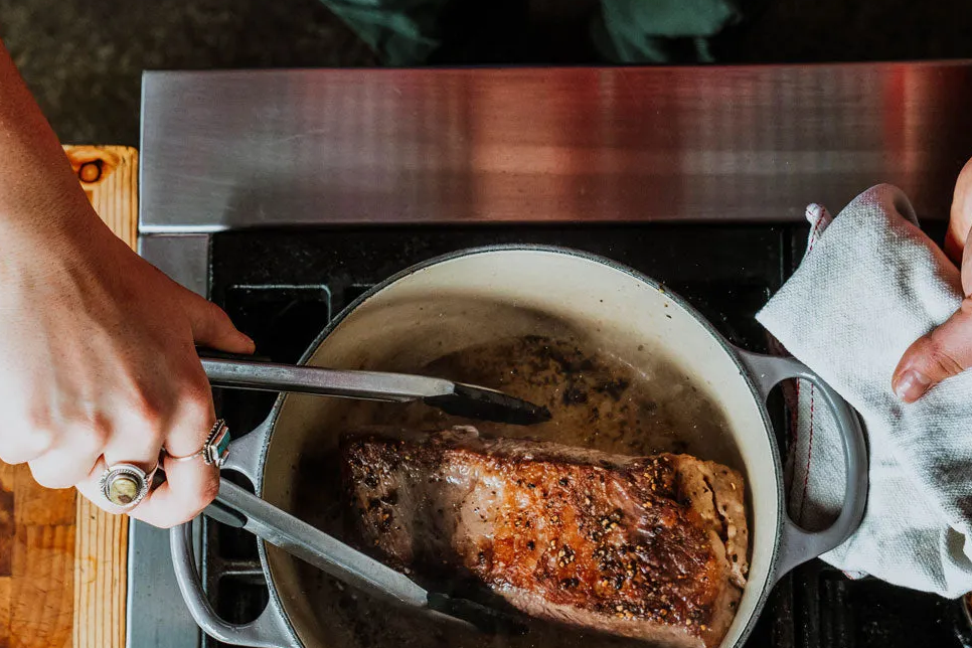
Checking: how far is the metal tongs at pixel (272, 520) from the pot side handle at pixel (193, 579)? 1.8 inches.
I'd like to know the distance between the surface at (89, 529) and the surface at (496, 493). 9.1 inches.
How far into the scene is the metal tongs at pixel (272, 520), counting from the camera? 30.1 inches.
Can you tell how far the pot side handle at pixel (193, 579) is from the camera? 30.0 inches.
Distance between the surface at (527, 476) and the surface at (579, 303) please 3.9 inches.
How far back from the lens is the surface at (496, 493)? 33.9 inches.
